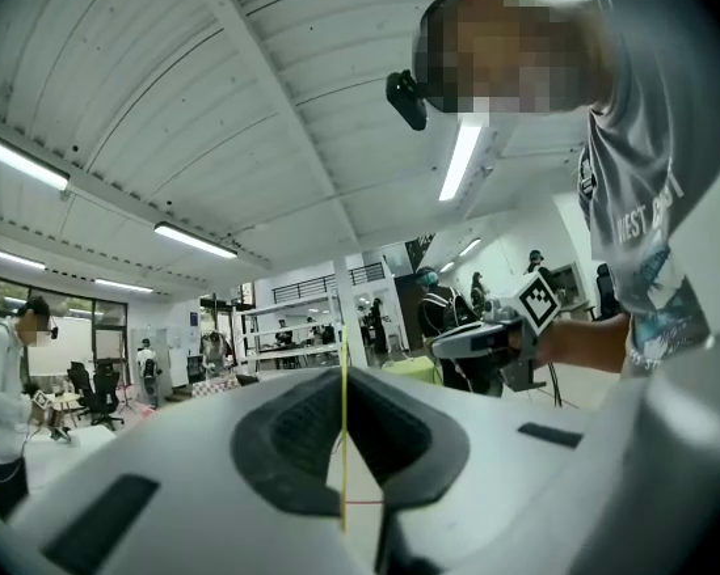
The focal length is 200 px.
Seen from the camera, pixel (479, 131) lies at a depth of 1.124 meters.
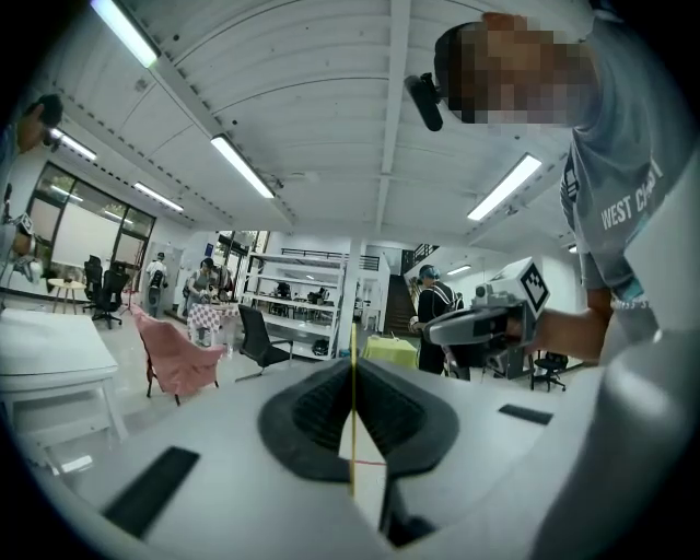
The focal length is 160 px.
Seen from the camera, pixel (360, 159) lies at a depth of 1.715 meters.
